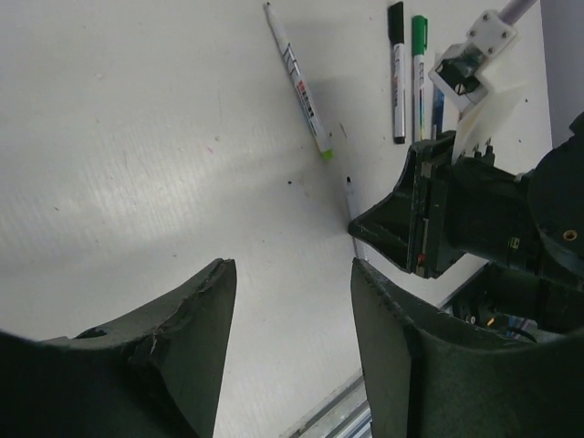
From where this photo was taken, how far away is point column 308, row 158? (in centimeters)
30.9 cm
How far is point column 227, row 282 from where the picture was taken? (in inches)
5.2 in
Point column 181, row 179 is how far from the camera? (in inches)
9.7 in
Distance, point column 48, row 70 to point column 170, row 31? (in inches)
3.1 in
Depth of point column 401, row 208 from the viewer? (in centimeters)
27.8 cm
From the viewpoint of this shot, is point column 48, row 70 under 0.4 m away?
yes
